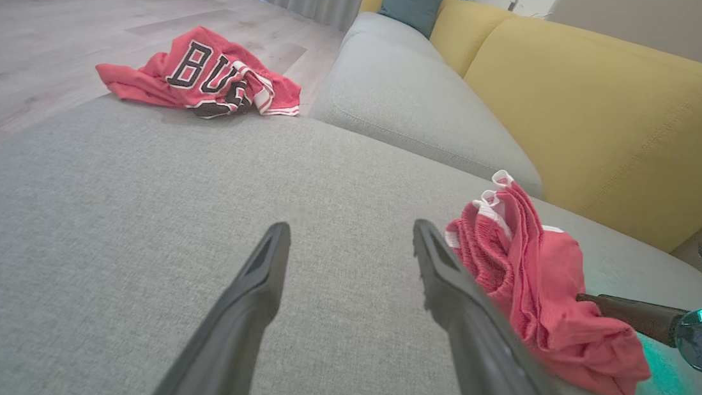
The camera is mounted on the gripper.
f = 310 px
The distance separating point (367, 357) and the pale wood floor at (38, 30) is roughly 172.4 centimetres.
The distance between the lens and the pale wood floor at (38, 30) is 114.6 centimetres.
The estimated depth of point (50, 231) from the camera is 19.1 centimetres.
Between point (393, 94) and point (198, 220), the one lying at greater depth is point (393, 94).
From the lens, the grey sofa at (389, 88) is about 75.6 centimetres away.
